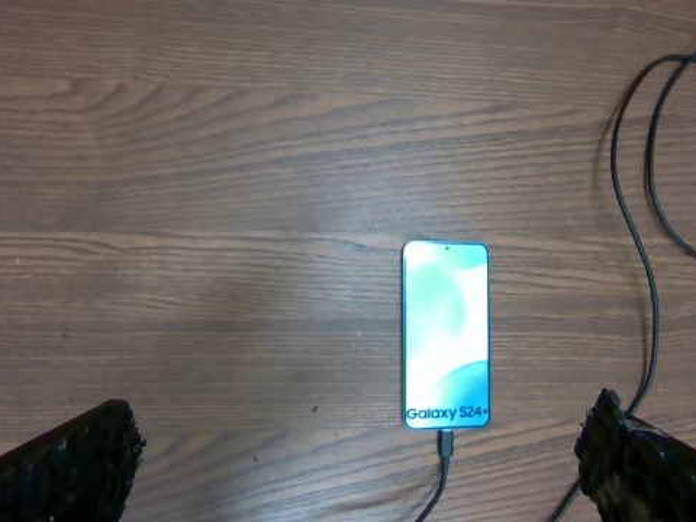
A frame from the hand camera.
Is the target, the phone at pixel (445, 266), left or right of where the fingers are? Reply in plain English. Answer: My answer: right.
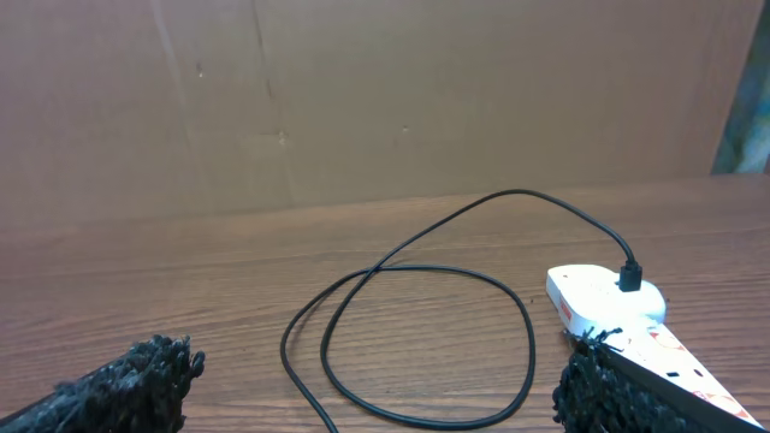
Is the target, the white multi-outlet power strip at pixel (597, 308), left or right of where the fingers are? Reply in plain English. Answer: My answer: right.
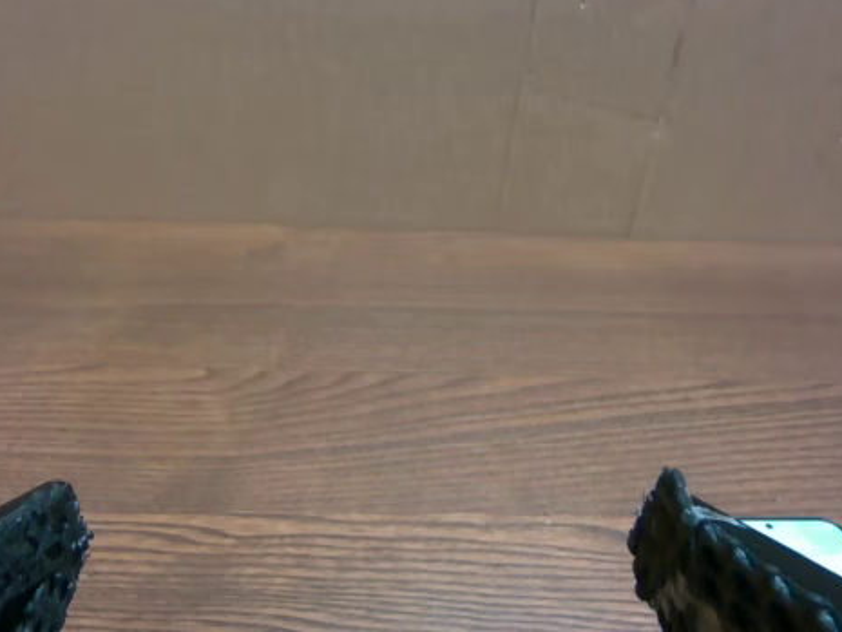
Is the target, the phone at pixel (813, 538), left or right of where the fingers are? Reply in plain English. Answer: My answer: right.
